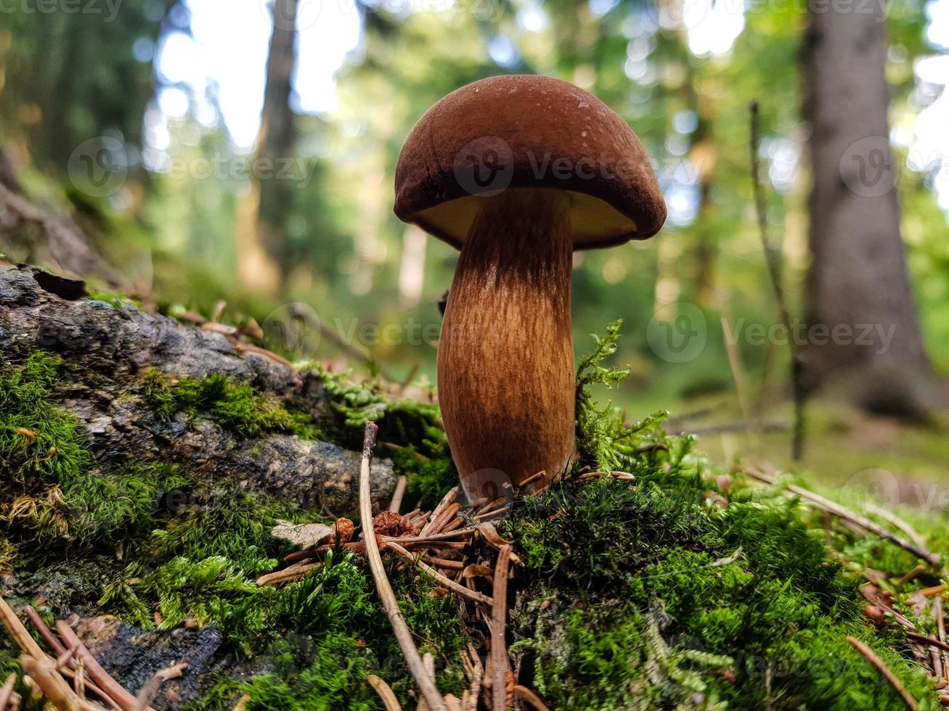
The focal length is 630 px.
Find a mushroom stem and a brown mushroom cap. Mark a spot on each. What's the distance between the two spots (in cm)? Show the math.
Mushroom stem: pixel (510, 345), depth ≈ 14.0 cm
Brown mushroom cap: pixel (528, 157), depth ≈ 12.2 cm
Offset in the image plane ≈ 3.6 cm
Depth offset = 14.0 - 12.2 = 1.8 cm
Straight-line distance = √(offset in the image plane² + depth offset²) = √(3.6² + 1.8²) = 4.0 cm
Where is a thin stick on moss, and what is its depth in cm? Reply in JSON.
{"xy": [849, 516], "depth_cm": 15.9}
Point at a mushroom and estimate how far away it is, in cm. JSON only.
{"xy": [517, 257], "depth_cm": 14.6}
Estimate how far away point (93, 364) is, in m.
0.125
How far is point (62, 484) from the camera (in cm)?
11.2
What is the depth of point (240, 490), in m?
0.129
